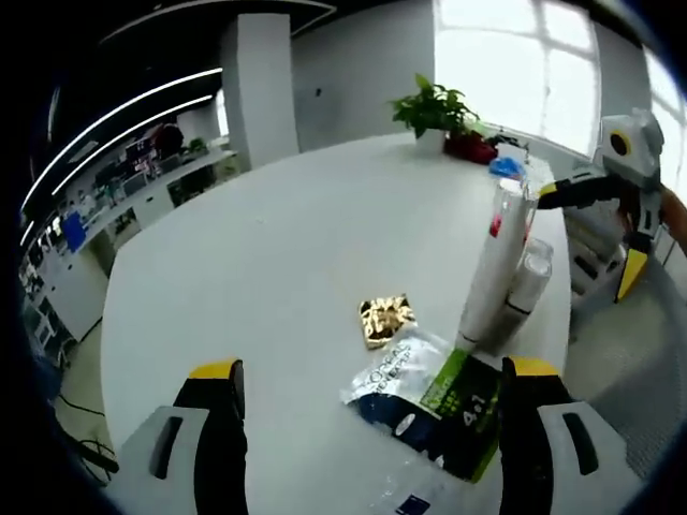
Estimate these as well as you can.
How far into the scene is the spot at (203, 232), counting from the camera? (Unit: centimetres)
46.5cm
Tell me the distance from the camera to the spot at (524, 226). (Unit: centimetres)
11.3cm
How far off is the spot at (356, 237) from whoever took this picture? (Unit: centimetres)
39.8cm
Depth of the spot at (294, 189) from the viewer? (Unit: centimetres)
61.8cm
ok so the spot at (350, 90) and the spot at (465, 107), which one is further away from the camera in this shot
The spot at (350, 90)
